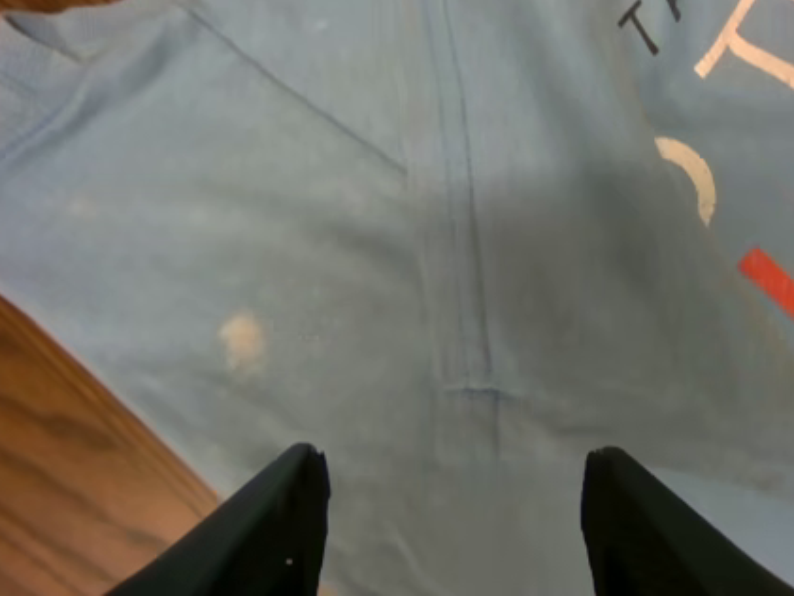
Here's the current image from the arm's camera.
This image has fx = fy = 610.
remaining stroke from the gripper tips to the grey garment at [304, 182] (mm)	94
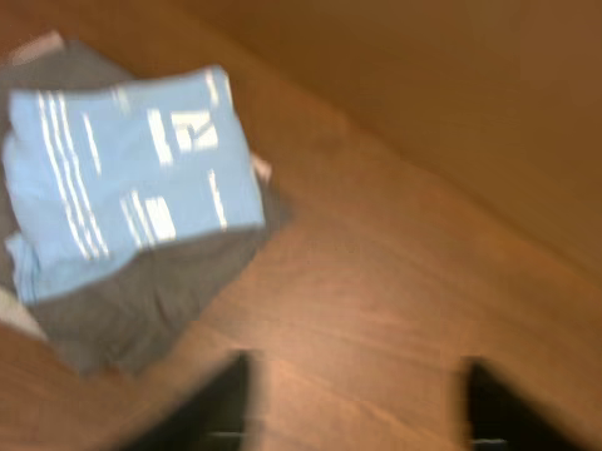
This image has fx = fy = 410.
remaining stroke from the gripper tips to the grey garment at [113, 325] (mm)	236
